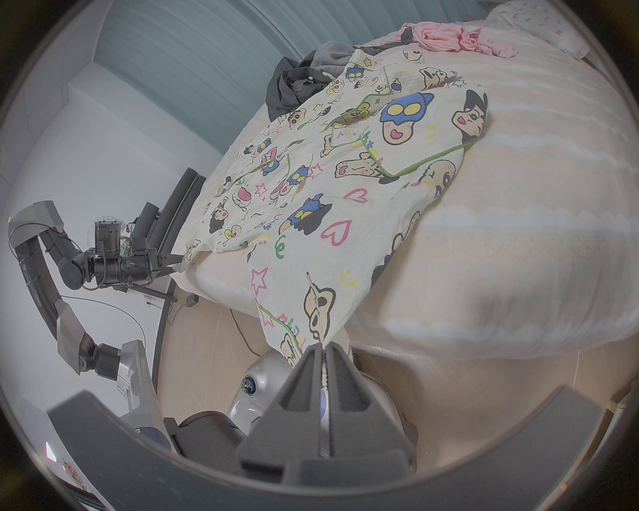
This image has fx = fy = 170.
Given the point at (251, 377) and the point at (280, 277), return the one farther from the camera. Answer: The point at (251, 377) is farther.
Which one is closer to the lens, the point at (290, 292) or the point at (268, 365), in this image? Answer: Should be the point at (290, 292).
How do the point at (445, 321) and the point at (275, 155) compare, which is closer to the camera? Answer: The point at (445, 321), I think.
